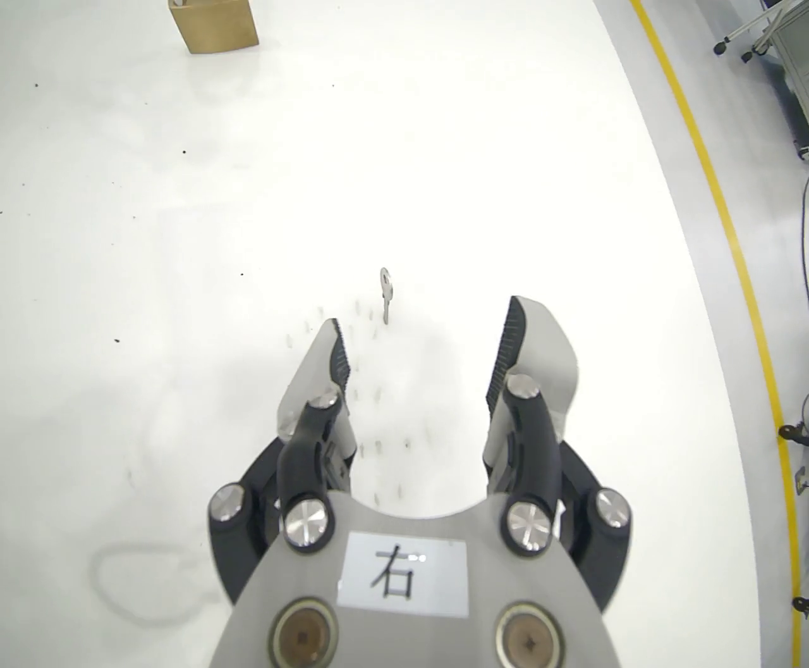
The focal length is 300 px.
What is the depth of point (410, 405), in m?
0.19
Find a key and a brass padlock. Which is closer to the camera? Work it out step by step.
Key: at (383, 272), depth ≈ 19.0 cm
Brass padlock: at (212, 26), depth ≈ 16.8 cm
Depths: 16.8 < 19.0
Closer to the camera: brass padlock
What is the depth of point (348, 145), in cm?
19.9
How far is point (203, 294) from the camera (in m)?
0.17
